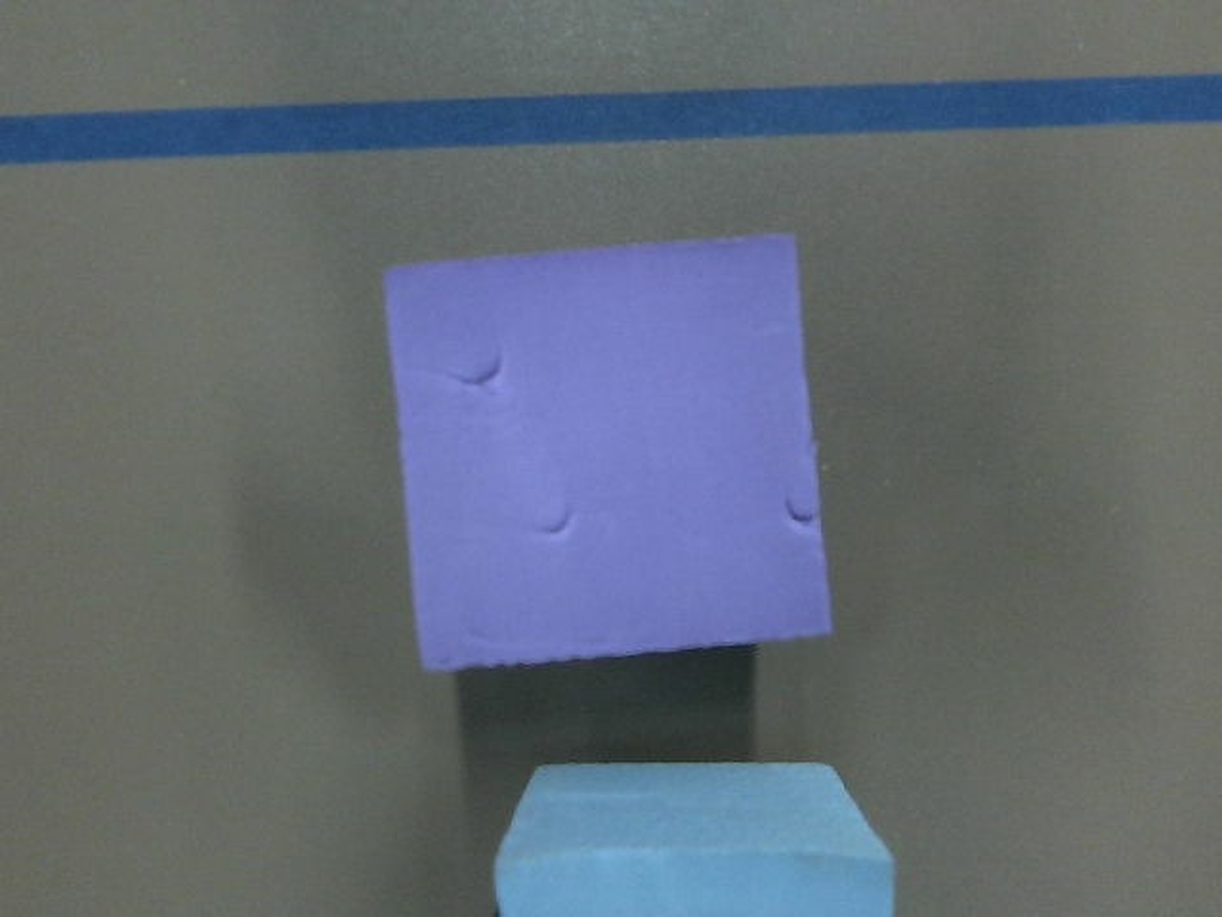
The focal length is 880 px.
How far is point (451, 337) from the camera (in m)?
0.130
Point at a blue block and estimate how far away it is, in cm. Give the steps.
Pixel: (608, 839)
Endpoints: (505, 840), (879, 840)
Span in pixels = 879 - 505 = 374 px
Real span ≈ 5.5 cm
Depth = focal length * real span / span in pixels = 880 * 5.5 / 374 = 12.9 cm
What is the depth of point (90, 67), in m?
0.188
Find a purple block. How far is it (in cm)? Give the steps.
Pixel: (608, 444)
Endpoints: (406, 470), (811, 433)
Span in pixels = sqrt((811 - 406)^2 + (470 - 433)^2) = 407 px
Real span ≈ 6.0 cm
Depth = focal length * real span / span in pixels = 880 * 6.0 / 407 = 13.0 cm
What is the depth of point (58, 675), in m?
0.193
